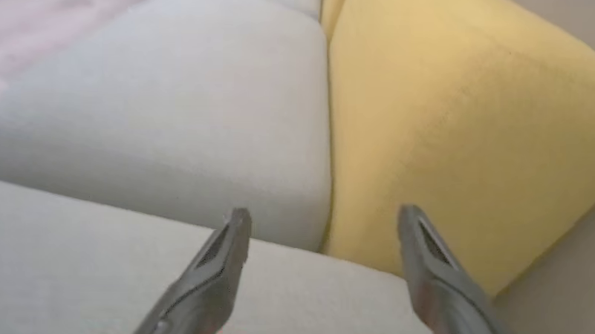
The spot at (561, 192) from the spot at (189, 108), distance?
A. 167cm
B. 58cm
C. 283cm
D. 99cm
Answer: B
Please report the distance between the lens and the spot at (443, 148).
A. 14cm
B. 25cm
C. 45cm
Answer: C
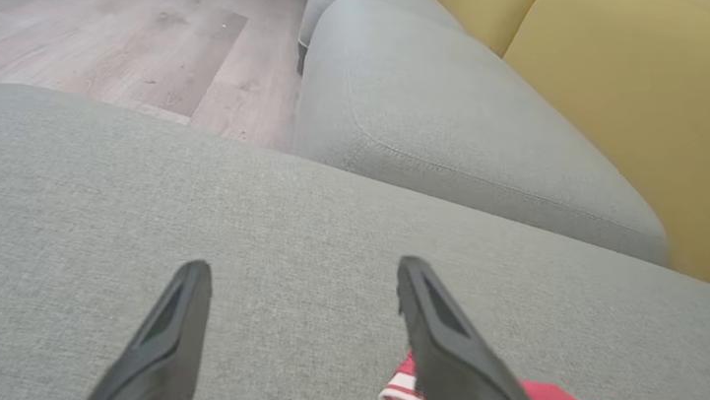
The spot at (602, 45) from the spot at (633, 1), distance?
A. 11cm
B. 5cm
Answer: A
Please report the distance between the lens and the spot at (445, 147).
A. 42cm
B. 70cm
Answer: B
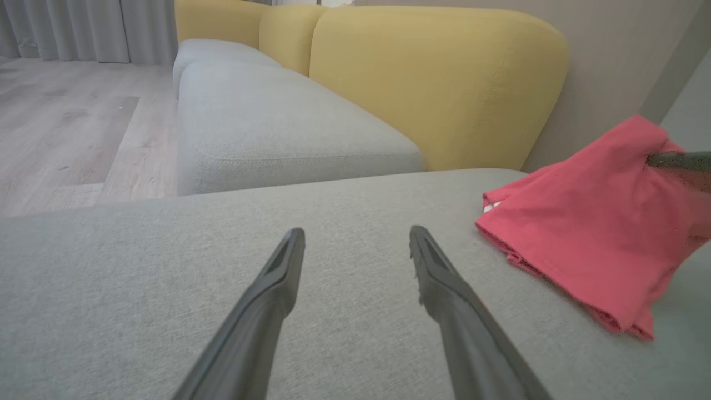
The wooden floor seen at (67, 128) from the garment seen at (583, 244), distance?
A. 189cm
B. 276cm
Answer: A
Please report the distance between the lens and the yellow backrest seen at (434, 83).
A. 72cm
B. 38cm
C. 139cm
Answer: A
